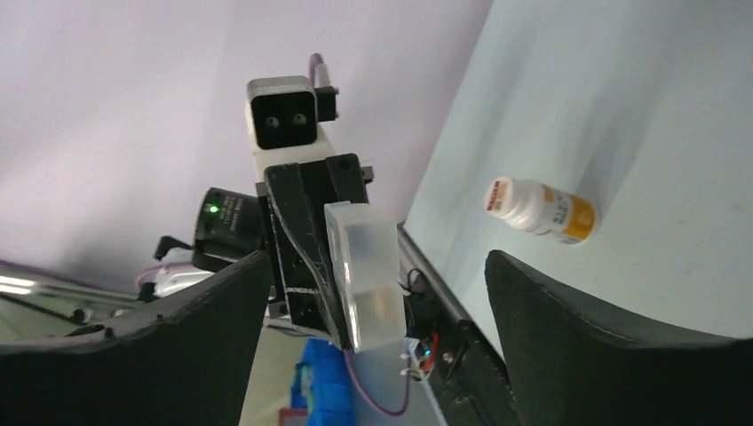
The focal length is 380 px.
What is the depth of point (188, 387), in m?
0.09
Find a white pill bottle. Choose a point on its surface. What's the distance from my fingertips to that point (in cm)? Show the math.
Where the fingertips would meet: pixel (378, 258), depth: about 14.9 cm
White pill bottle: pixel (542, 210), depth: about 35.2 cm
Forward = object depth - fingertip depth = 35.2 - 14.9 = 20.3 cm
Right of the fingertips: about 15.1 cm
Down from the fingertips: about -2.1 cm
Straight-line distance = sqrt(forward^2 + right^2 + down^2) = sqrt(20.3^2 + 15.1^2 + (-2.1)^2) = 25.4 cm
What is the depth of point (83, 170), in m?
0.71
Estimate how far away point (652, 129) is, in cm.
34.8
